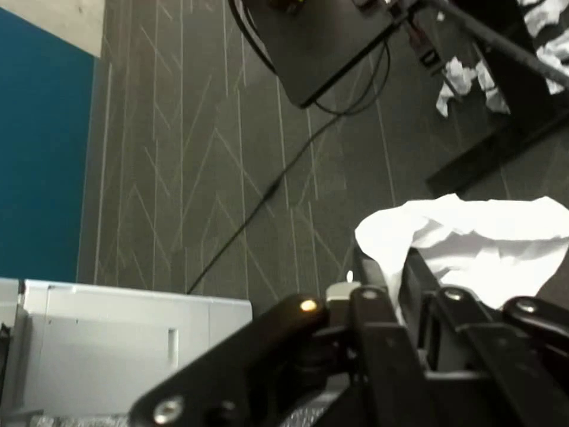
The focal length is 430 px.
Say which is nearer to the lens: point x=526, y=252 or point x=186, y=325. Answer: point x=526, y=252
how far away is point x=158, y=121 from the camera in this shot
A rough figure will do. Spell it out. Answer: two hundred twelve centimetres
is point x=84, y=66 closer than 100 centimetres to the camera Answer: no
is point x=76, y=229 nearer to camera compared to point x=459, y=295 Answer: no
